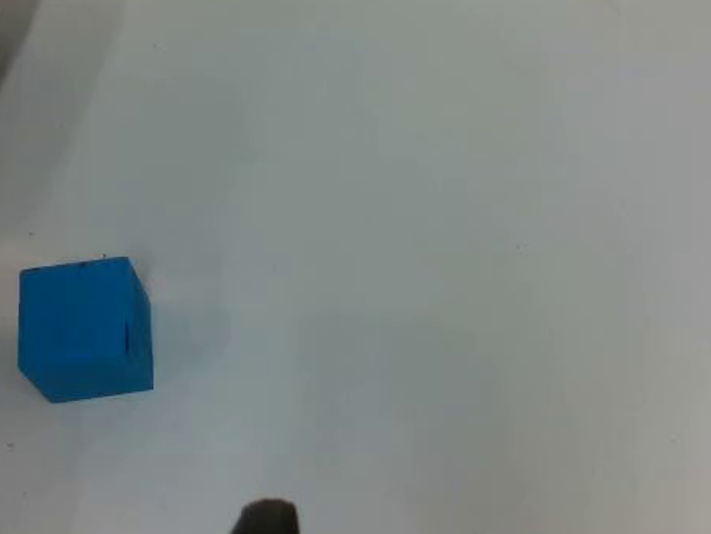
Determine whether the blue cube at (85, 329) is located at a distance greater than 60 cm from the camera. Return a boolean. False
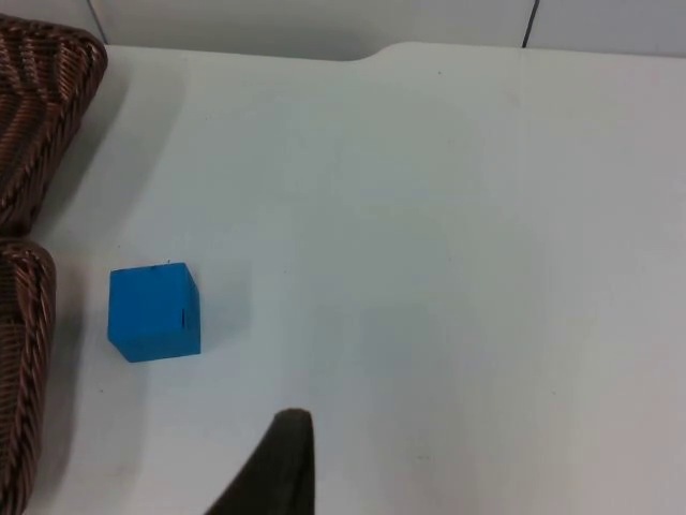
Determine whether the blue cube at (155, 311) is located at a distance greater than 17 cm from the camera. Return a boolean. True
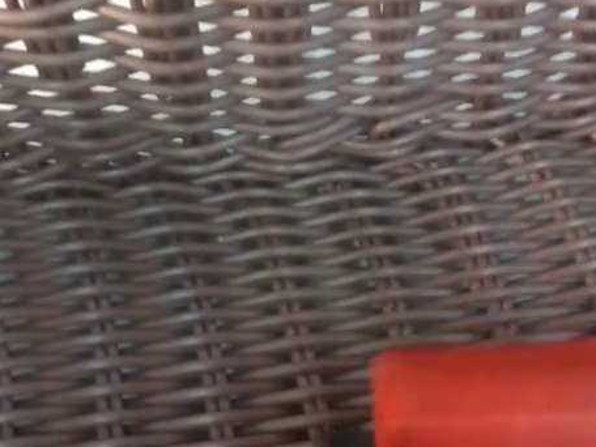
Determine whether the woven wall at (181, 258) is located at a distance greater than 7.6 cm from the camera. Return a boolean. True
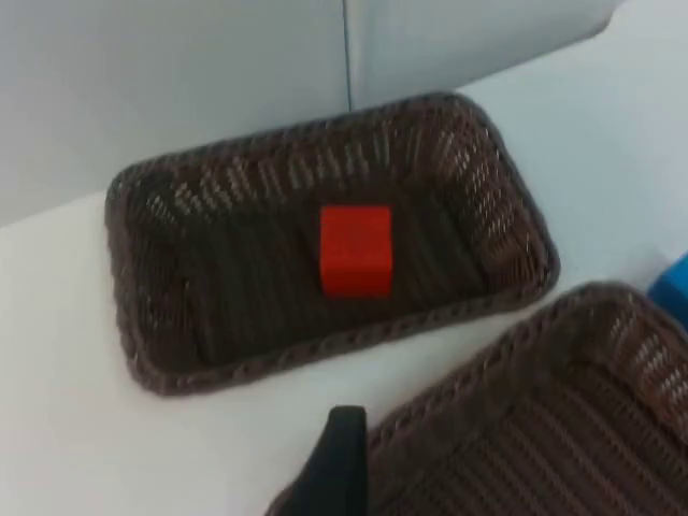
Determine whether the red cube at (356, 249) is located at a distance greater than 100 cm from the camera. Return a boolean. False
